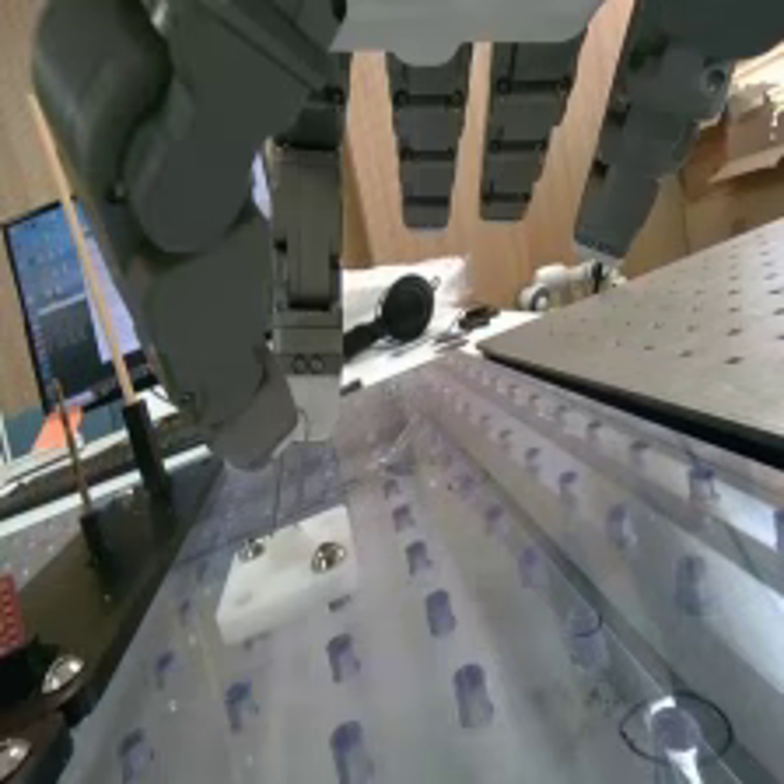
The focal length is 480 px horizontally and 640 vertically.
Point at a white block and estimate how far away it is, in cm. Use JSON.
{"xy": [281, 586], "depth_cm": 13.4}
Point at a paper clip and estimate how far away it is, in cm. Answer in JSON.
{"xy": [278, 488], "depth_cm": 23.2}
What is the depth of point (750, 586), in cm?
9.1
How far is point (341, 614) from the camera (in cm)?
12.6
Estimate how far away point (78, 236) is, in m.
0.263
